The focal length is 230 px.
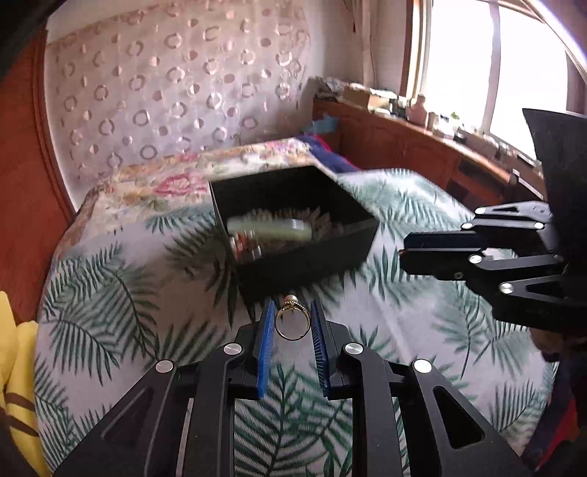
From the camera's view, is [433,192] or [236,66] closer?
[433,192]

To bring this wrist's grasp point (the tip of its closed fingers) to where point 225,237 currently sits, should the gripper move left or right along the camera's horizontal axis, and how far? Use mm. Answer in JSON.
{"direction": "left", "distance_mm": 52}

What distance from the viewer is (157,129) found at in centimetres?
143.0

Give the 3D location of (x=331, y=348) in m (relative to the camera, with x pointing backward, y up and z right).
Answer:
(-0.081, -0.038, 0.015)

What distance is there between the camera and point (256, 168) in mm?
1048

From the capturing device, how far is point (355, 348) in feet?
0.255

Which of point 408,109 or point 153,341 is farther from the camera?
point 408,109

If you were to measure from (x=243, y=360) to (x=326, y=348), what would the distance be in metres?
0.032

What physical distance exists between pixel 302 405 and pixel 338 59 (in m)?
2.556

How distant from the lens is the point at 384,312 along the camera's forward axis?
0.602 feet

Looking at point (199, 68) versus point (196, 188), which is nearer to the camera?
point (196, 188)

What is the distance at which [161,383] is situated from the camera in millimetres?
56

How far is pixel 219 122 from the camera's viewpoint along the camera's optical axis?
167.0cm

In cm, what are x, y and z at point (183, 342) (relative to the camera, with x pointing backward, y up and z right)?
(-15.4, -7.4, -8.7)

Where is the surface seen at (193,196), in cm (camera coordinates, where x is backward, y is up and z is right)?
(-83.2, 21.4, -40.3)

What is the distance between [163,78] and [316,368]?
80.60 inches

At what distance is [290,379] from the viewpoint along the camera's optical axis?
0.141 meters

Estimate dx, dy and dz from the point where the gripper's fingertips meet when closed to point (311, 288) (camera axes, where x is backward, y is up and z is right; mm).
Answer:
(-70, 0, 17)

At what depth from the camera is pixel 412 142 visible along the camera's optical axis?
46.63 inches

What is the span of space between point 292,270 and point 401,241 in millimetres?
157

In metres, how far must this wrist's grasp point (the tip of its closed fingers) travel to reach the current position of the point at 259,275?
0.044

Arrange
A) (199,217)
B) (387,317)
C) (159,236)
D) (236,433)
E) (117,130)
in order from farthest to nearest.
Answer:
(117,130), (199,217), (159,236), (387,317), (236,433)

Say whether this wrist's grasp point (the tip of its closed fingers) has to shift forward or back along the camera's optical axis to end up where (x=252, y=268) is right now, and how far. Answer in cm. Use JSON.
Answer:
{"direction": "forward", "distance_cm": 2.5}

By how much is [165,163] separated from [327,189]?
48.29 inches

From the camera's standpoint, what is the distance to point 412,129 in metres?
1.138

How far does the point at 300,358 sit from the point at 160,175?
118.8cm

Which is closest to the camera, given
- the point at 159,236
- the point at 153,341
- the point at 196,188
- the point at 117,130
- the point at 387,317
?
the point at 153,341
